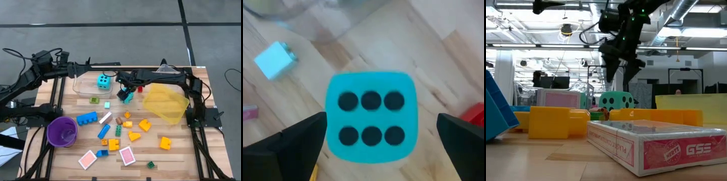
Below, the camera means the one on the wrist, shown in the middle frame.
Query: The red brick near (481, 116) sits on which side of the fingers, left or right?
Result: Right, I think.
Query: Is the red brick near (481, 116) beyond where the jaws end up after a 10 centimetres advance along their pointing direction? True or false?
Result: false
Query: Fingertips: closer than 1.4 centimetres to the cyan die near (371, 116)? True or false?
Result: false
